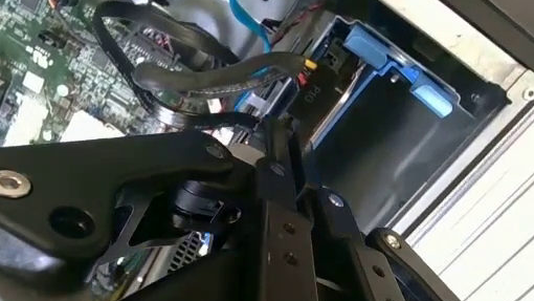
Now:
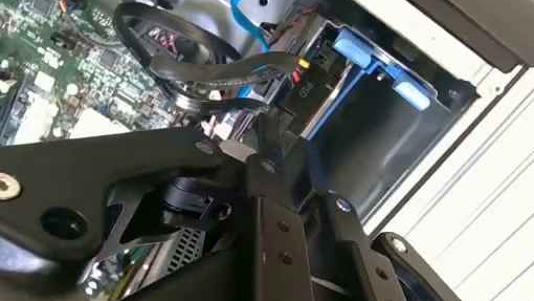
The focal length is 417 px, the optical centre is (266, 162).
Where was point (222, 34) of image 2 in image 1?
[221, 32]
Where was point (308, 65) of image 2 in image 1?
[315, 66]
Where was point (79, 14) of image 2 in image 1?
[68, 10]
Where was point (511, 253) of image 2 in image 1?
[526, 263]
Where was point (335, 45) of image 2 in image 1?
[346, 43]
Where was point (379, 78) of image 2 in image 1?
[393, 80]
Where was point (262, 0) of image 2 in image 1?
out of view
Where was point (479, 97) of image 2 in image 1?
[509, 102]
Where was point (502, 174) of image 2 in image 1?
[517, 181]
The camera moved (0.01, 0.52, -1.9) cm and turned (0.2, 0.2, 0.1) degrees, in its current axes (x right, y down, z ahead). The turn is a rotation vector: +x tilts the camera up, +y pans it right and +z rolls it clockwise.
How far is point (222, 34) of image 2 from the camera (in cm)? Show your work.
Same point in image 1: (221, 32)
Lens distortion: small
With the camera's turn undone = (221, 32) rotated by (-0.2, -0.2, -0.1) degrees = (219, 34)
Parallax in x = 219 − 222 = -3 px, too small to triangulate
Depth by eye ≈ 31.1 cm
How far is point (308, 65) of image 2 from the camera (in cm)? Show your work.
Same point in image 1: (315, 66)
Lens distortion: small
With the camera's turn undone = (315, 66) rotated by (-0.2, -0.2, -0.1) degrees = (313, 67)
Parallax in x = 313 − 308 = 5 px, too small to triangulate
Depth by eye ≈ 17.9 cm
